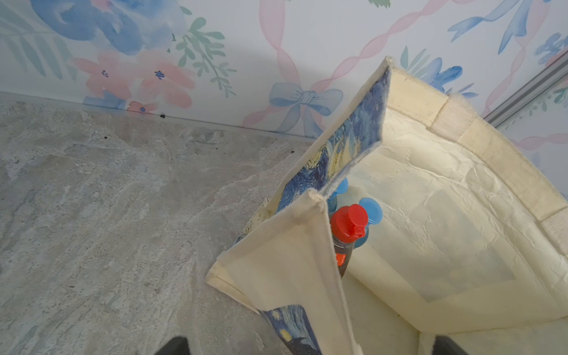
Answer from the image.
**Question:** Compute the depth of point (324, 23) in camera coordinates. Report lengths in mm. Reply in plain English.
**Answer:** From where the picture was taken, point (324, 23) is about 408 millimeters away.

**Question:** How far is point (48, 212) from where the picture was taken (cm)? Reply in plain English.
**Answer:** The depth of point (48, 212) is 33.5 centimeters.

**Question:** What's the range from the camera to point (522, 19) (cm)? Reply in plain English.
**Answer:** The z-distance from the camera to point (522, 19) is 45.7 centimeters.

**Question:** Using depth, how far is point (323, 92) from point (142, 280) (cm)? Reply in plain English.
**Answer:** Taking depth into account, point (323, 92) and point (142, 280) are 39.6 centimeters apart.

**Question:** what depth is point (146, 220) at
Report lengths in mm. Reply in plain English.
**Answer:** The estimated depth of point (146, 220) from the camera is 368 millimeters.

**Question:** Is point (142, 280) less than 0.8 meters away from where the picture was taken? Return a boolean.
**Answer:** true

